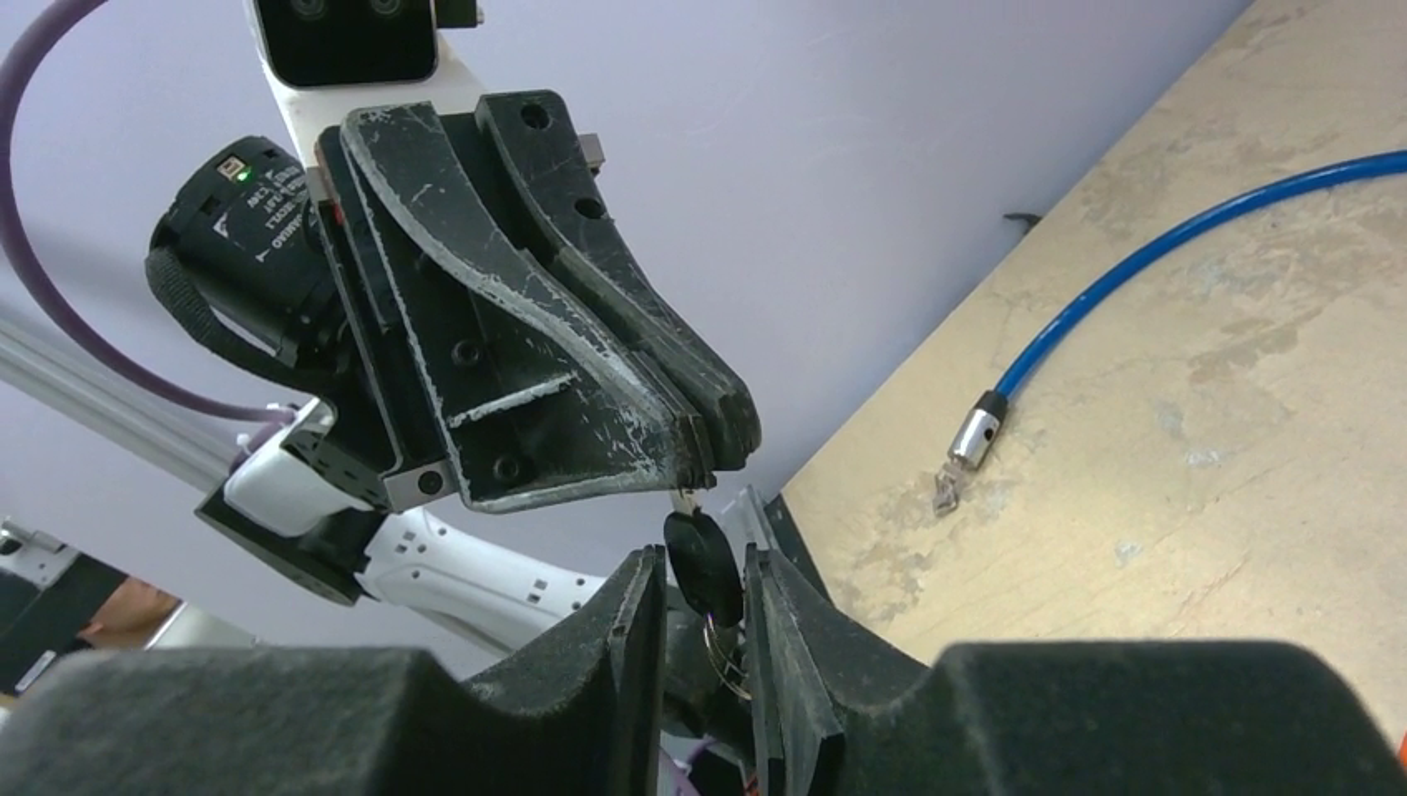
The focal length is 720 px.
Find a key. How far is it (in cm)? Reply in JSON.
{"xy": [696, 543], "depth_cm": 14.1}
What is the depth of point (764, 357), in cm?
73.8
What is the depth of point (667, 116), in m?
0.639
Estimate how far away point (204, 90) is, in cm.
57.1
